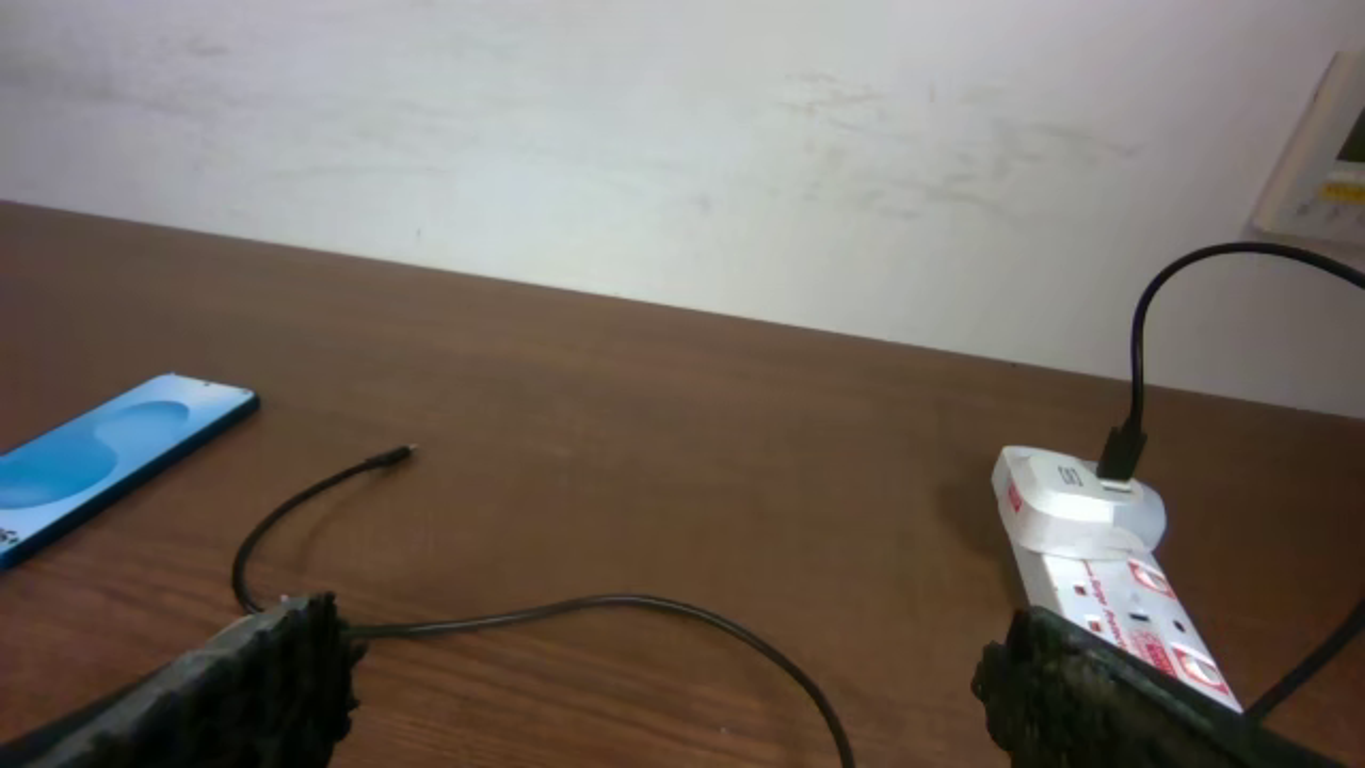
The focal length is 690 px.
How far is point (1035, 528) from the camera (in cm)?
34.0
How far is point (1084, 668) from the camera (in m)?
0.075
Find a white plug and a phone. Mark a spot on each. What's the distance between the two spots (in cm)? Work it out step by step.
White plug: pixel (1073, 515), depth ≈ 33.0 cm
Phone: pixel (101, 455), depth ≈ 36.6 cm
Offset across the image ≈ 49.8 cm
Depth offset = 36.6 - 33.0 = 3.6 cm
Straight-line distance = √(offset across the image² + depth offset²) = √(49.8² + 3.6²) = 49.9 cm
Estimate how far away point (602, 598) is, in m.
0.322
